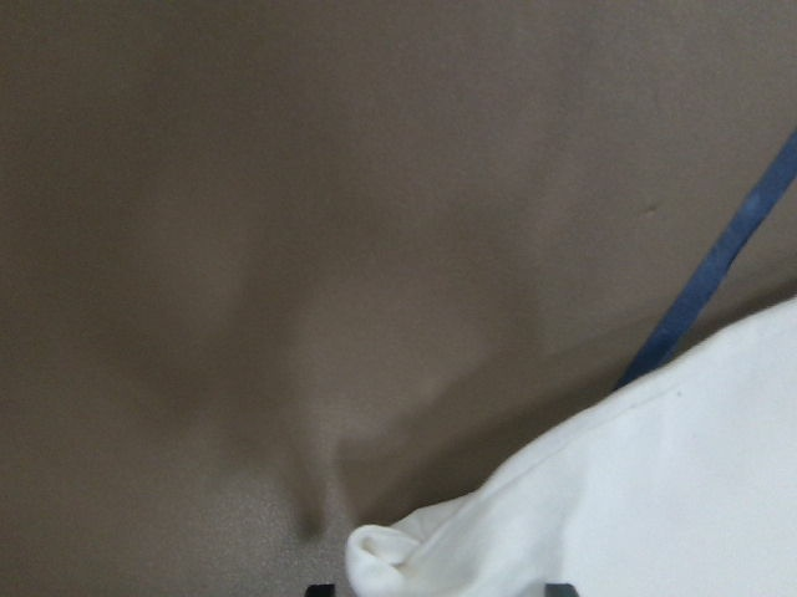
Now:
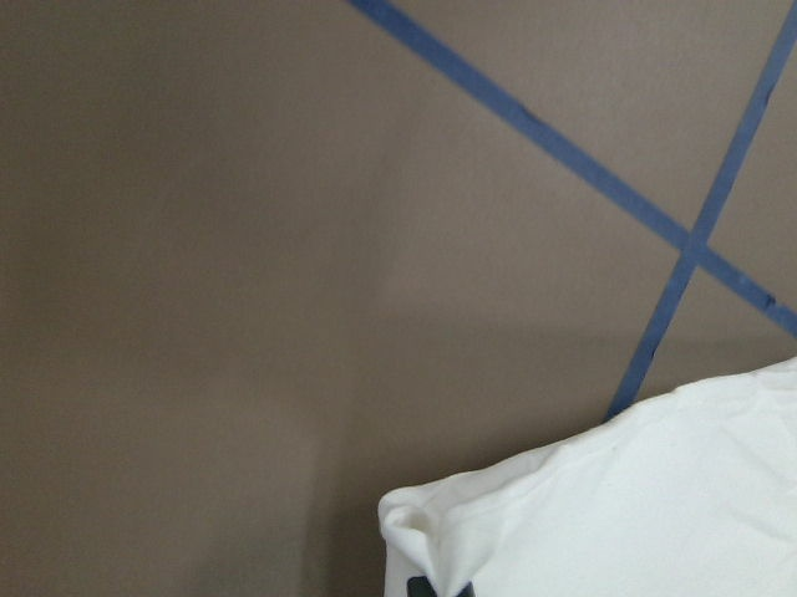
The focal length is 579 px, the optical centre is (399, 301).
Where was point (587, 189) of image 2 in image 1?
out of view
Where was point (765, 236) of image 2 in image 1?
out of view
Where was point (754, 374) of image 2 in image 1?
out of view
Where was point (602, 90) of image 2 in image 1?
out of view
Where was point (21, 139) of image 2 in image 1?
out of view
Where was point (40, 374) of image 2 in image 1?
out of view
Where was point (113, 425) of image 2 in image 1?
out of view
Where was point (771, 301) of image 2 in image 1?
out of view
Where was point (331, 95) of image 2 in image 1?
out of view
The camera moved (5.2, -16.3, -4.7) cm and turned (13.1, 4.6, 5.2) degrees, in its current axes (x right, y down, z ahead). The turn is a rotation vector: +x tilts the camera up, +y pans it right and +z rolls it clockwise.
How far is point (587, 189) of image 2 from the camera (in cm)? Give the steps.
In image 1: out of view, so can't triangulate
Estimated depth: about 24.3 cm
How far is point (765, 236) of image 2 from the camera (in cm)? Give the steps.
In image 1: out of view, so can't triangulate
Estimated depth: about 27.0 cm
